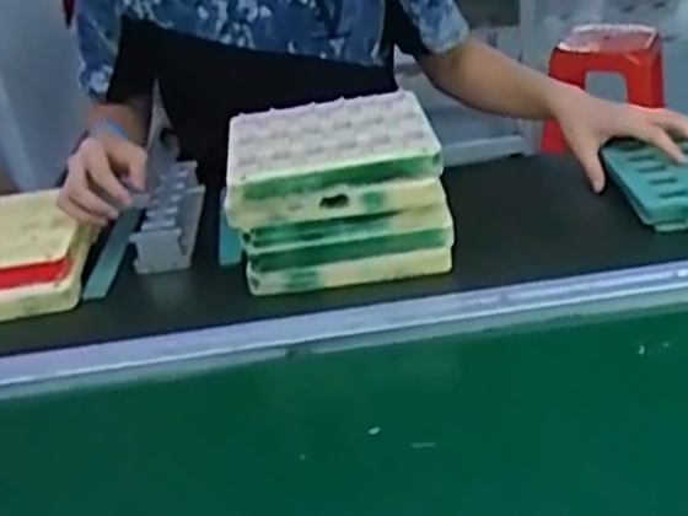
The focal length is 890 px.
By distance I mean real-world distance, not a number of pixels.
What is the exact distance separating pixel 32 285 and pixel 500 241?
49.6 cm

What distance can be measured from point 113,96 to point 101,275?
1.007 ft

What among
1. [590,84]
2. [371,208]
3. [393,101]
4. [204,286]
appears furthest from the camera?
[590,84]

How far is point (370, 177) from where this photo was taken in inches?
32.53

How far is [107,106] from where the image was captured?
3.809 feet

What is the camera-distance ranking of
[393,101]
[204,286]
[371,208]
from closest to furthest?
[371,208]
[393,101]
[204,286]

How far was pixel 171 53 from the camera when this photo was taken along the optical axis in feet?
3.967

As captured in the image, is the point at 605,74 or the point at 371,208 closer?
the point at 371,208

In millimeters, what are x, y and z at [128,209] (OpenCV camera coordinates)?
(-229, -52, 960)

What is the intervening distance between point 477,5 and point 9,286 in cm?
183.9

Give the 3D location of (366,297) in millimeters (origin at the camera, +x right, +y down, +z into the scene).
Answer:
(22, 39, 869)

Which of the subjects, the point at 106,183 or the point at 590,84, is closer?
the point at 106,183

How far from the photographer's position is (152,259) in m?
0.950

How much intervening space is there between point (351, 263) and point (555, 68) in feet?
5.897

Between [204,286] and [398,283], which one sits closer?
[398,283]

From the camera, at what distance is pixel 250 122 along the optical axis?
3.041 feet

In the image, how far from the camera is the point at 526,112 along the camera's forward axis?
1163 mm

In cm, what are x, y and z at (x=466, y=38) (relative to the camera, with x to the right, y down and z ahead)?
(15.9, -28.6, 115.3)

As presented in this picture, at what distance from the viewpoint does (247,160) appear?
847 mm

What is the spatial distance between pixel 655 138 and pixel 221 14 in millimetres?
526

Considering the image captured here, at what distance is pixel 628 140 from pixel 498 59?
224mm

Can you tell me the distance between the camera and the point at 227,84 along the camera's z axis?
131.0 cm

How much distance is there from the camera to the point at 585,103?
995 mm
